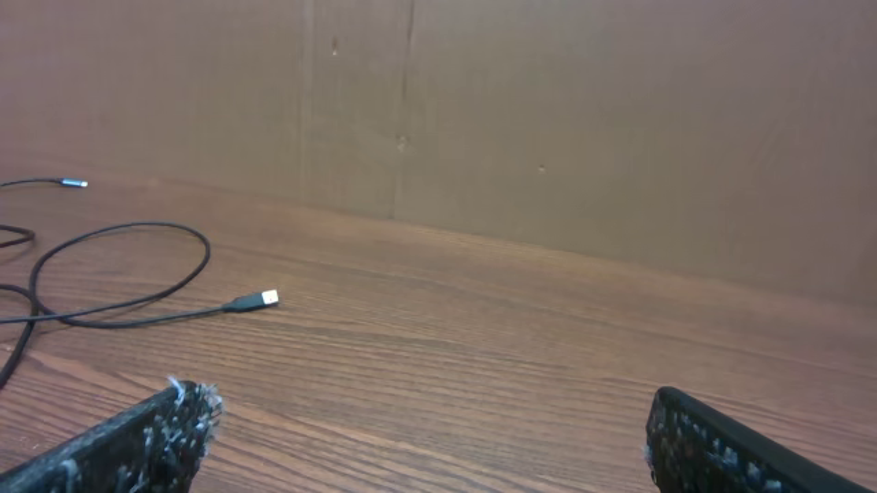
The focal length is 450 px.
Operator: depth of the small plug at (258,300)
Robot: 42.5 centimetres
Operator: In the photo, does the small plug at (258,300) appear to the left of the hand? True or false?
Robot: True
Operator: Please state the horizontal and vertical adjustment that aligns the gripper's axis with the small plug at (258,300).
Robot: 17.1 centimetres to the left and 15.4 centimetres down
